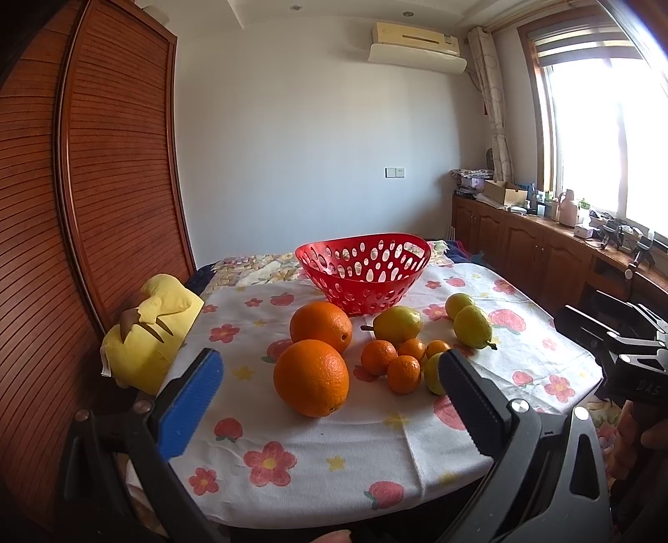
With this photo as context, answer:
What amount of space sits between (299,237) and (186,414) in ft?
7.34

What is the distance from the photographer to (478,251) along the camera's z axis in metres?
1.92

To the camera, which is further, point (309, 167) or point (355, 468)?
point (309, 167)

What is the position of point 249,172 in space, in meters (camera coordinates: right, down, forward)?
(-0.700, -0.881, 1.975)

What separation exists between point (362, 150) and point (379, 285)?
1.95 metres

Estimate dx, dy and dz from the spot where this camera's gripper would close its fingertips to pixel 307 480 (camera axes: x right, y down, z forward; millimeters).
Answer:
(-22, 160, 58)

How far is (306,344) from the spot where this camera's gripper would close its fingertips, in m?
0.14

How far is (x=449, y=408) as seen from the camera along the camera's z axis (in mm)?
253

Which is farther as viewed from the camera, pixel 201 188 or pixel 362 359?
pixel 201 188

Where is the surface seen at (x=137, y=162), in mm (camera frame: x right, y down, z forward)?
(-772, -453, 728)

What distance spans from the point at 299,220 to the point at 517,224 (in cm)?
173.7

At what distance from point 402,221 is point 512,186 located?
3.489 feet

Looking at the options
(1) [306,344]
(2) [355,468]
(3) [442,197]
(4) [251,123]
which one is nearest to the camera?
(2) [355,468]

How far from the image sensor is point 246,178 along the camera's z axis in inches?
78.46

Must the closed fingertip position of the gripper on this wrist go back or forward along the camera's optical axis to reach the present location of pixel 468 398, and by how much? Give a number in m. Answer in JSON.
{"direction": "back", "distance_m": 0.054}

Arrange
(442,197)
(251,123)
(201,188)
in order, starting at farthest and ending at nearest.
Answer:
(442,197), (201,188), (251,123)

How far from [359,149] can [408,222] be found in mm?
801

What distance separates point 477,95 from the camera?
1.75m

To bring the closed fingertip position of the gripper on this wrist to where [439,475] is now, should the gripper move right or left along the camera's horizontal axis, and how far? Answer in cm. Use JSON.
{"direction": "right", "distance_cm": 10.5}

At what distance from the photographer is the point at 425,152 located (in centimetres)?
200.5

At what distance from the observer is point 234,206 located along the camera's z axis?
2083 millimetres

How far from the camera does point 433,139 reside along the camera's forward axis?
6.413ft

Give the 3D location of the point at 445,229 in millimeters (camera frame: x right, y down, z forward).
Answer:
(1116, -468, 2326)

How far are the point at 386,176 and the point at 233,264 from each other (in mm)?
1489

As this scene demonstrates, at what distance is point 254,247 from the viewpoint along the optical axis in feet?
7.42

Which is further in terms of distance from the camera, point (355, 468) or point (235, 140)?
point (235, 140)

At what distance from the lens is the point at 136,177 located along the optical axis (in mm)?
735
